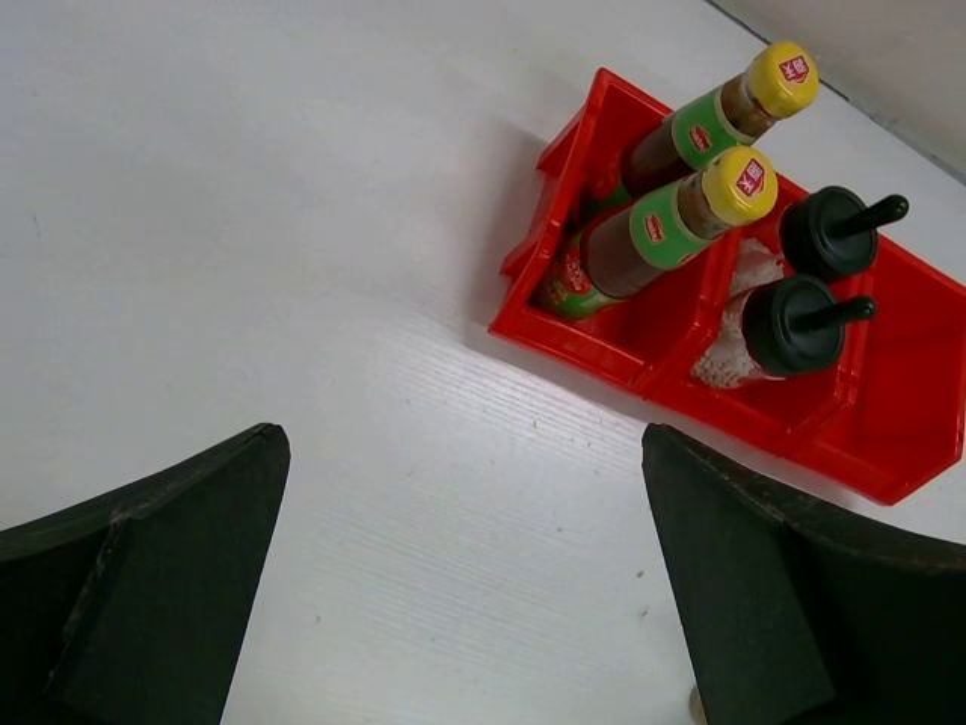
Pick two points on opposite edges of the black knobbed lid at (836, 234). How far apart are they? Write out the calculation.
Physical span ~ 6.3 cm
Edges: (780, 226), (877, 240)
Apparent span = sqrt((877 - 780)**2 + (240 - 226)**2) = 98 px
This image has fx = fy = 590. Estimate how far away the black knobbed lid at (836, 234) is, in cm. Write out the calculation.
Distance = focal length * physical span / apparent span = 590 * 6.3 / 98 = 37.9 cm
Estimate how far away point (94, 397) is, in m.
0.320
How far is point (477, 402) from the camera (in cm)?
39.2
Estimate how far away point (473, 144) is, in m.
0.423
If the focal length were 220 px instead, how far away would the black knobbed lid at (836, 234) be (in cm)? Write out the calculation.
Distance = focal length * physical span / apparent span = 220 * 6.3 / 98 = 14.1 cm
